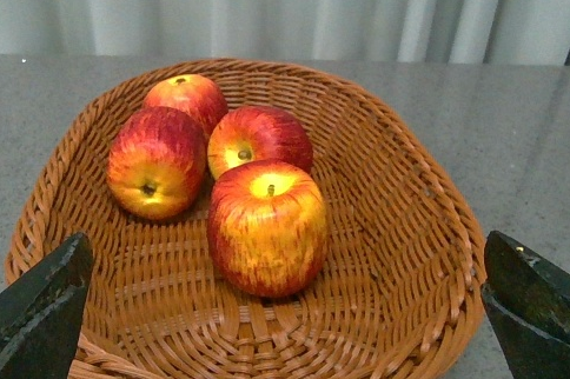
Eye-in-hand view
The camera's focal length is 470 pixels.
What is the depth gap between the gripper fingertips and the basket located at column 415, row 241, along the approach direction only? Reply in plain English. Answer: Something like 12.4 centimetres.
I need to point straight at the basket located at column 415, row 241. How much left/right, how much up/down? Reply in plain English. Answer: The move is 9.2 centimetres right and 11.3 centimetres down.
